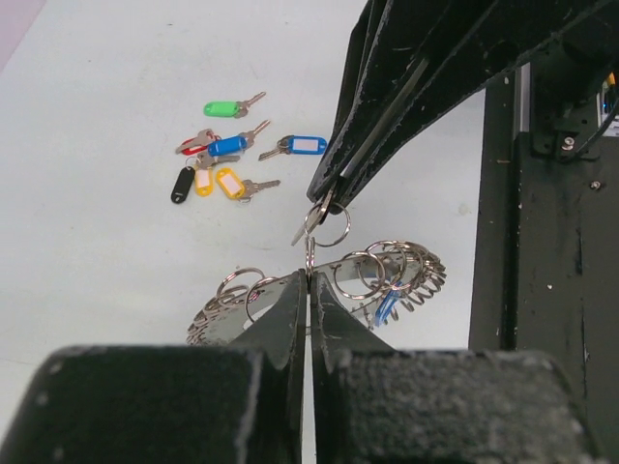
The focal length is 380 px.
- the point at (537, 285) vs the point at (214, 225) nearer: the point at (537, 285)
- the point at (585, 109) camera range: 0.430 m
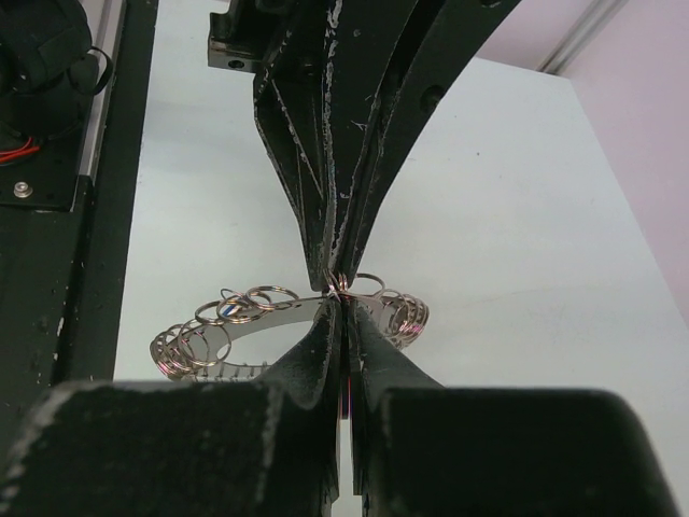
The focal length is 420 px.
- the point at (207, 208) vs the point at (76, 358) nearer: the point at (76, 358)
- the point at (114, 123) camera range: 0.447 m
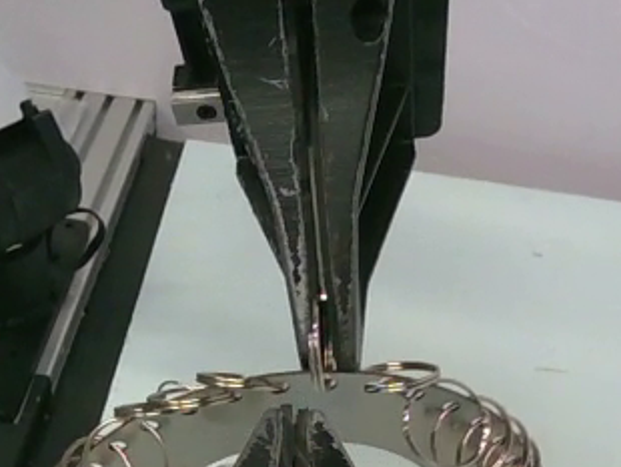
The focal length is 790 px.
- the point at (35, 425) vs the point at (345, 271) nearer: the point at (345, 271)
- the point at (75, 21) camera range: 0.755 m
